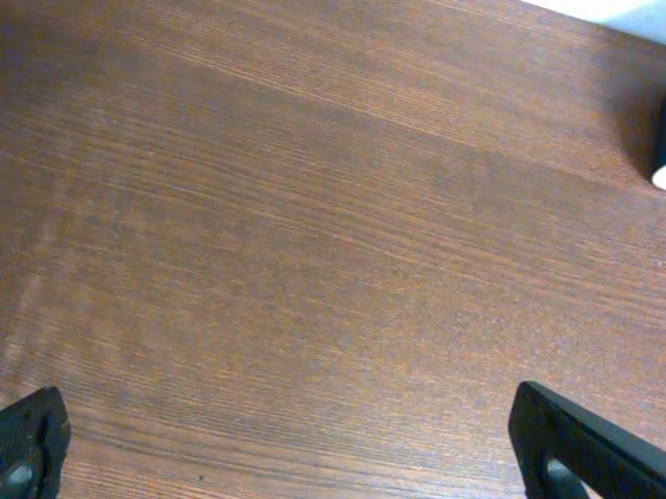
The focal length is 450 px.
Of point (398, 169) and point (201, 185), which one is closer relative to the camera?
point (201, 185)

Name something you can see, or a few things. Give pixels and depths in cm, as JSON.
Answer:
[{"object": "bare brown wooden desk", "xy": [292, 208], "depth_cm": 32.5}]

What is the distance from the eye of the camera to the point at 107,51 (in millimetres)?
321

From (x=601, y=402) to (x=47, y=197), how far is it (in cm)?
42.0

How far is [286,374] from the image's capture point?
30.0cm

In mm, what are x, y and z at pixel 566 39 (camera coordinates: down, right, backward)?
(-183, 202, -407)

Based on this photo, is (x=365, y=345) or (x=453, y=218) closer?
(x=365, y=345)

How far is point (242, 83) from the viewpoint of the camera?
1.107 feet

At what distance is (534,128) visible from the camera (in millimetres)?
382

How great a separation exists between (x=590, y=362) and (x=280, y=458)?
0.778 feet

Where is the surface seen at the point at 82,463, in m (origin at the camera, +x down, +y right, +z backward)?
(0.132, -0.154, -0.263)

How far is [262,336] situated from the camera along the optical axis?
30.2cm

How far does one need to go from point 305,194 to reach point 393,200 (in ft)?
0.217

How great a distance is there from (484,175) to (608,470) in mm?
317

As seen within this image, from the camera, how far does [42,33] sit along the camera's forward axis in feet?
1.027

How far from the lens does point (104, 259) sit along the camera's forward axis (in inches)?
11.43

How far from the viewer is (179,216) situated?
12.08 inches

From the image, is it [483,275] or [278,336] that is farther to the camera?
[483,275]
